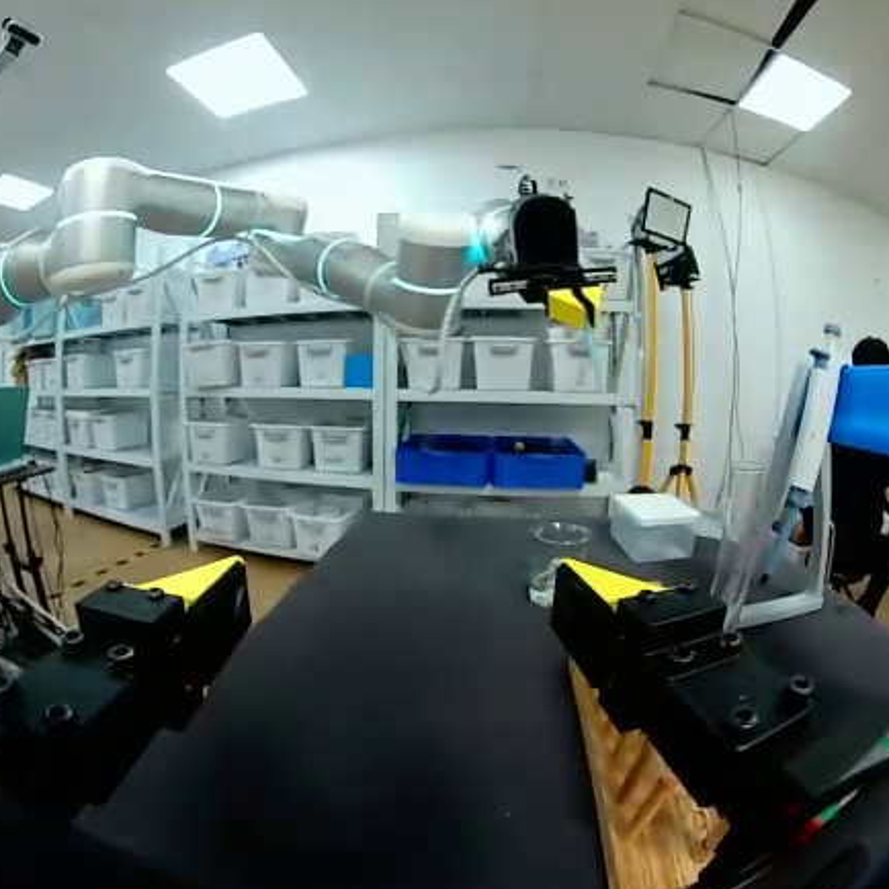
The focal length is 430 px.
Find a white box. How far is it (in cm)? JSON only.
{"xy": [502, 359], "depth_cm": 185.1}
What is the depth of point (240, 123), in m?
2.12
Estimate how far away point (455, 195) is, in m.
2.33
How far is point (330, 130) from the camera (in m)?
2.31
